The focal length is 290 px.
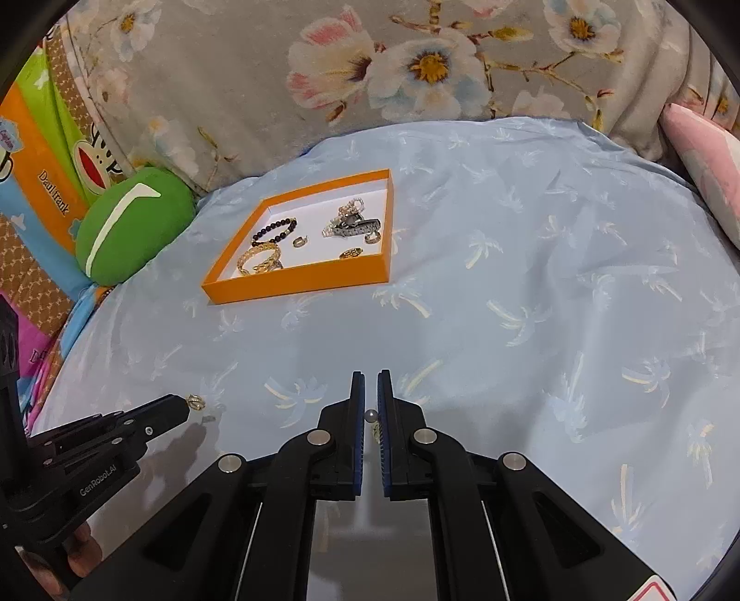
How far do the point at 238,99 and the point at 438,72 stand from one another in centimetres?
38.3

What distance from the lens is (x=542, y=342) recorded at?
0.172 m

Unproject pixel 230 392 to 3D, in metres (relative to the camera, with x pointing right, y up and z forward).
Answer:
(-0.117, -0.067, 0.209)

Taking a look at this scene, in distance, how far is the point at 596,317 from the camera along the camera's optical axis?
167 millimetres

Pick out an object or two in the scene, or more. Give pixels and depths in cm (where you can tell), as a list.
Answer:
- green cushion [134,221]: 47.2 cm
- gold hoop earring [195,401]
- pearl-tipped earring [370,416]
- orange tray [296,279]: 26.2 cm

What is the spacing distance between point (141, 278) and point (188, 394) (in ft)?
1.353

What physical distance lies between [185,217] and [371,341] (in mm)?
611

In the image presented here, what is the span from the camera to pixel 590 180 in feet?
0.979

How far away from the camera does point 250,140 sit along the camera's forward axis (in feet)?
1.624

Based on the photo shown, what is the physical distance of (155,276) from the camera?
424 mm

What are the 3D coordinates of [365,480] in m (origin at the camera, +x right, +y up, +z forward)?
(-0.004, -0.097, 0.143)

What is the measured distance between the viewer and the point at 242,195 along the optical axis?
1.625 ft

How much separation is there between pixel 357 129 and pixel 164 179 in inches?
19.64

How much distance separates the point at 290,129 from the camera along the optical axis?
48.6 cm

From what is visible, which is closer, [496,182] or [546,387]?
[546,387]

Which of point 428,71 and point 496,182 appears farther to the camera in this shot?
point 428,71

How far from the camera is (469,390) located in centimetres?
16.7

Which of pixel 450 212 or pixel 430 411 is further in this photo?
pixel 450 212
